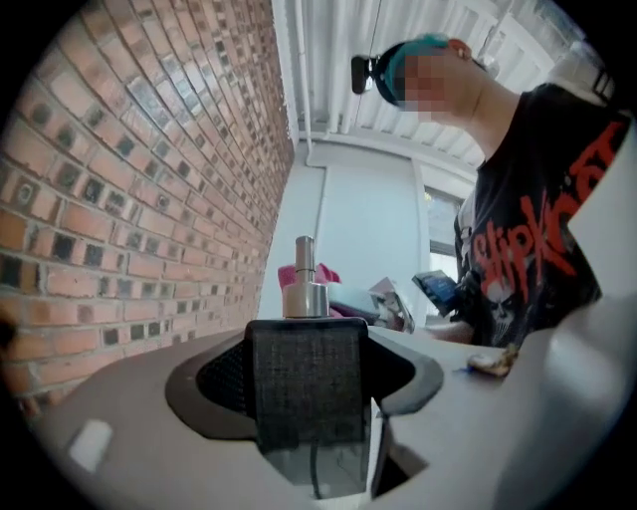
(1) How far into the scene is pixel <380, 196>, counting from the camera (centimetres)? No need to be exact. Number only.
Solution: 136
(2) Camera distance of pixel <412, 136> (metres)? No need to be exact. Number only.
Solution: 1.36
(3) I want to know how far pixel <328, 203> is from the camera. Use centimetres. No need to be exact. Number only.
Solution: 134
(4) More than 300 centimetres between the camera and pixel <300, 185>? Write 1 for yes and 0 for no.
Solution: 0
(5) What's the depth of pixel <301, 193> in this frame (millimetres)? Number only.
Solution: 1362
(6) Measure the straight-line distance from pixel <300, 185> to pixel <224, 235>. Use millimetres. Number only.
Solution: 980
